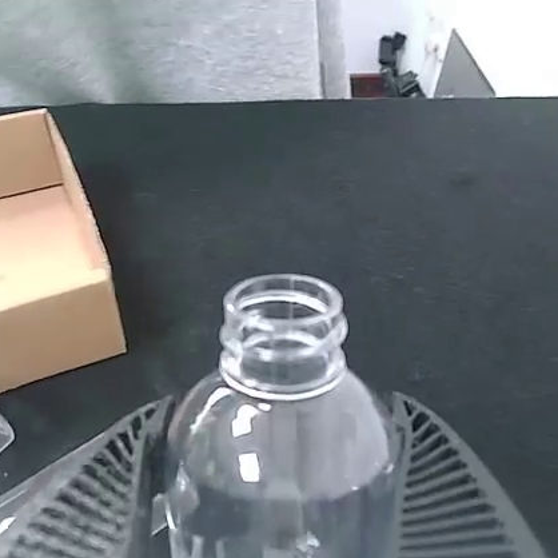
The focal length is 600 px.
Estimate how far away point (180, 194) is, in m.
0.357
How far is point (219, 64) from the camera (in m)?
0.418
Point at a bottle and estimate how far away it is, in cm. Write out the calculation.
Location: (281, 455)
Opposite edges: (168, 455), (395, 455)
Apparent size = 395 - 168 = 227 px
Physical size: about 4.2 cm
Depth = focal length * physical size / apparent size = 600 * 4.2 / 227 = 11.1 cm
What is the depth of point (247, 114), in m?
0.410
